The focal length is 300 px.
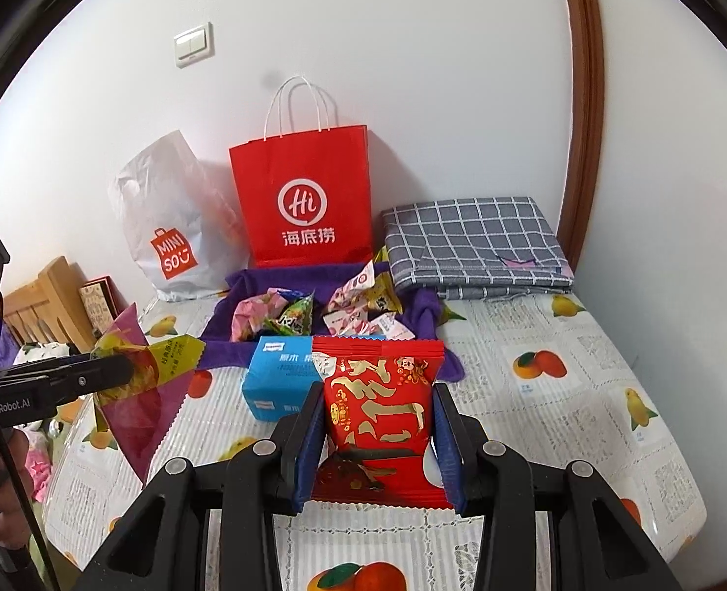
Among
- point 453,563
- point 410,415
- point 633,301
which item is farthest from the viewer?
point 633,301

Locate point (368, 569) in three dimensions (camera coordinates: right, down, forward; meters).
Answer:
(0.000, 0.226, 0.174)

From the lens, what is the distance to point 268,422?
0.315 m

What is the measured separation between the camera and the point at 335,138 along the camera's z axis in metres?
0.426

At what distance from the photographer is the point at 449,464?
77mm

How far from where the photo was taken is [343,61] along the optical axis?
43.1 centimetres

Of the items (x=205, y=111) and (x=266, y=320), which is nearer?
(x=266, y=320)

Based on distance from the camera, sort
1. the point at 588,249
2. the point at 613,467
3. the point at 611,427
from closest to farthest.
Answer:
the point at 613,467 → the point at 611,427 → the point at 588,249

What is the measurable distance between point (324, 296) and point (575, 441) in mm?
429

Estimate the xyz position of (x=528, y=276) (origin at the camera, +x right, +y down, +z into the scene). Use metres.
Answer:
(0.276, -0.036, 0.455)

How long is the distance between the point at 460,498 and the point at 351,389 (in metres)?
0.054

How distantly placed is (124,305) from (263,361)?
2.539 ft

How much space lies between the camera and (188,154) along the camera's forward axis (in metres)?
0.436

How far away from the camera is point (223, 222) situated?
20.30 inches

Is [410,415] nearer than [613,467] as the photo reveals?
Yes

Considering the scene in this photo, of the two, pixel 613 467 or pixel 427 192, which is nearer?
pixel 613 467

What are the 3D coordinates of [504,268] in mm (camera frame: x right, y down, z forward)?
(237, -47, 470)

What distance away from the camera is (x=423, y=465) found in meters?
0.091

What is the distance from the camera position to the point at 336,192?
0.474 m

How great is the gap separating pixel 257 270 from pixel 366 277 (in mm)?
257

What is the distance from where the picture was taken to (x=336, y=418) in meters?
0.099

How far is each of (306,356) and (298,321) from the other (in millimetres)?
99

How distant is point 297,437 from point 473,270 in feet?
1.451
